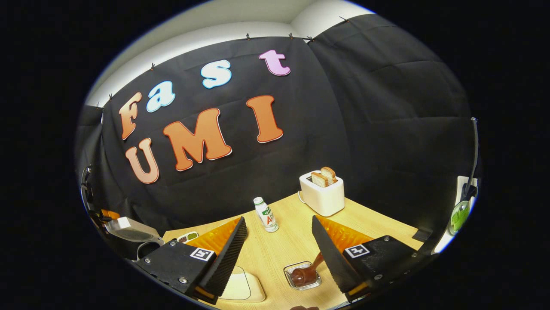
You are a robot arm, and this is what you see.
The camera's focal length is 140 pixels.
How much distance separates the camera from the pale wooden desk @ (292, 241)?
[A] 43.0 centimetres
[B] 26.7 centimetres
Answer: A
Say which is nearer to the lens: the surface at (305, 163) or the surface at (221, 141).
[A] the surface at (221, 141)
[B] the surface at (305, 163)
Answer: A
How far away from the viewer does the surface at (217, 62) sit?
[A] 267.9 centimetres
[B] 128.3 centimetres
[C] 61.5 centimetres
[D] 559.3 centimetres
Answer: C
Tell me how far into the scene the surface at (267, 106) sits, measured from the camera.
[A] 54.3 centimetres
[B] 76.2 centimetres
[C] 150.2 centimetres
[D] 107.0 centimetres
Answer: B
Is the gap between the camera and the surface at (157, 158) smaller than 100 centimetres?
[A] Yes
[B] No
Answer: A
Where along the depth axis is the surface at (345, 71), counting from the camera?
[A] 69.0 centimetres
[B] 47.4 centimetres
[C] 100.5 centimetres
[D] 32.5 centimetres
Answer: A
